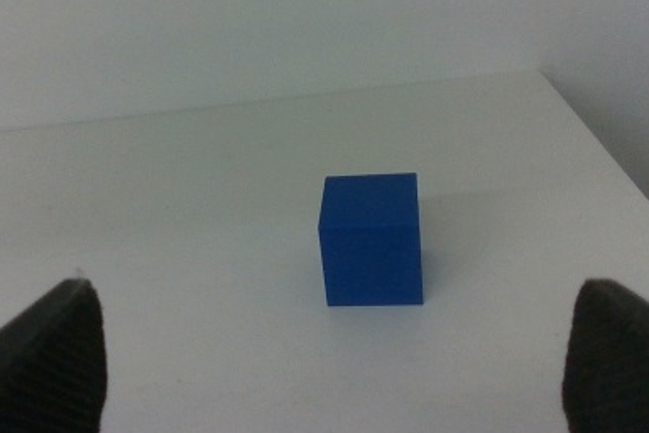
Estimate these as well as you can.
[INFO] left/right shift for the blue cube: right by 1.2 inches
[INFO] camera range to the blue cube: 14.5 inches
